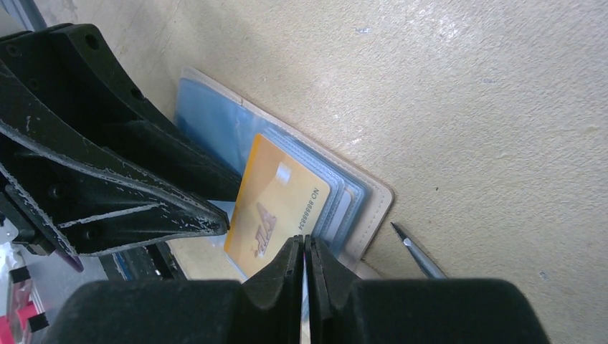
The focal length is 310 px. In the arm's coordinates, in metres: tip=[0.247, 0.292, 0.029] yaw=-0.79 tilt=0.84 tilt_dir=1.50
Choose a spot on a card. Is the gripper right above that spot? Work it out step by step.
Card: pixel (284, 193)
Where the gripper would land: (310, 228)
Offset right in the image ≈ -0.016 m
Offset up in the image ≈ 0.015 m
Image right, in the arm's axes = (cos(yaw), sin(yaw)) = (cos(-0.79), sin(-0.79)) = (0.704, -0.710)
Image up, in the arm's axes = (-sin(yaw), cos(yaw)) = (0.710, 0.704)
Move = offset right × image right + offset up × image up = -0.016 × (0.704, -0.710) + 0.015 × (0.710, 0.704) = (-0.001, 0.022) m
New position = tip + move = (0.247, 0.292) + (-0.001, 0.022) = (0.246, 0.314) m
Length of the move = √((-0.001)² + 0.022²) = 0.022 m
Lined up (within 0.02 m)? 0.022 ≥ 0.02, so no
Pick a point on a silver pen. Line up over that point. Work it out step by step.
Silver pen: pixel (429, 268)
Where the gripper would land: (310, 228)
Offset right in the image ≈ 0.054 m
Offset up in the image ≈ -0.008 m
Image right, in the arm's axes = (cos(yaw), sin(yaw)) = (cos(-0.79), sin(-0.79)) = (0.704, -0.710)
Image up, in the arm's axes = (-sin(yaw), cos(yaw)) = (0.710, 0.704)
Move = offset right × image right + offset up × image up = 0.054 × (0.704, -0.710) + (-0.008) × (0.710, 0.704) = (0.032, -0.044) m
New position = tip + move = (0.247, 0.292) + (0.032, -0.044) = (0.279, 0.248) m
Length of the move = √(0.032² + (-0.044)²) = 0.054 m
Already lined up (within 0.02 m)? 0.054 ≥ 0.02, so no
